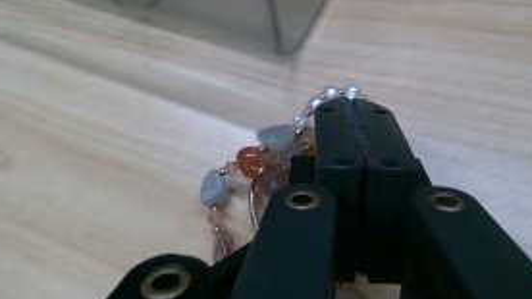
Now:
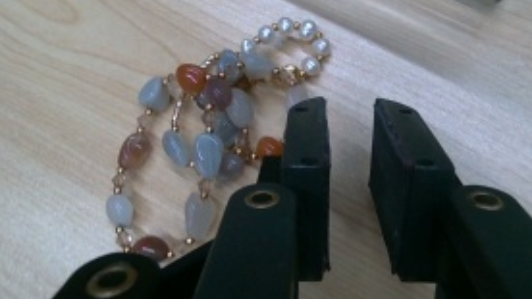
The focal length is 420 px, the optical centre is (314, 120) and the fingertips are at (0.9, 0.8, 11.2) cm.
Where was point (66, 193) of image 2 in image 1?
out of view
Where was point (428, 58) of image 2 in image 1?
[230, 112]
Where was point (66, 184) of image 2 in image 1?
out of view
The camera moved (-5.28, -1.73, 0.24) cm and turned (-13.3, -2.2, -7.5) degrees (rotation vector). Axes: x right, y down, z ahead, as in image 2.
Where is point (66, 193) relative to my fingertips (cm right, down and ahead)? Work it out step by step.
Same point in image 1: out of view, so can't triangulate
Estimated depth: about 11.9 cm
Right of the camera = (x - centre x) * depth / focal length = (66 - 314) * 11.9 / 420 = -7.0 cm
Down from the camera = (y - centre y) * depth / focal length = (193 - 120) * 11.9 / 420 = 2.1 cm
From the fingertips = (right, down, depth) - fingertips = (-7.0, 2.1, 11.9) - (0.9, 0.8, 11.2) = (-7.9, 1.3, 0.7) cm
Between the fingers? no
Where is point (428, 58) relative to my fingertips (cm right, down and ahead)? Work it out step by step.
Same point in image 1: (230, 112)
Lens distortion: small
Without the rotation = (230, 112) rotated by (13.3, 2.2, 7.5) degrees = (252, 3)
Parallax in x = 252 - 428 = -176 px
Pixels from centre = 252 - 314 = -62 px
Depth = (focal length * move right - pixels from centre * move ahead) / parallax = (420 * (-5.28) - (-62) * 0.24) / (-176) = (-2217.6 - (-14.88)) / (-176) = -2202.72 / (-176) = 12.5 cm
Right of the camera = (x - centre x) * depth / focal length = (428 - 314) * 12.5 / 420 = 3.4 cm
Down from the camera = (y - centre y) * depth / focal length = (58 - 120) * 12.5 / 420 = -1.8 cm
From the fingertips = (right, down, depth) - fingertips = (3.4, -1.8, 12.5) - (0.9, 0.8, 11.2) = (2.5, -2.6, 1.3) cm
Between the fingers? no
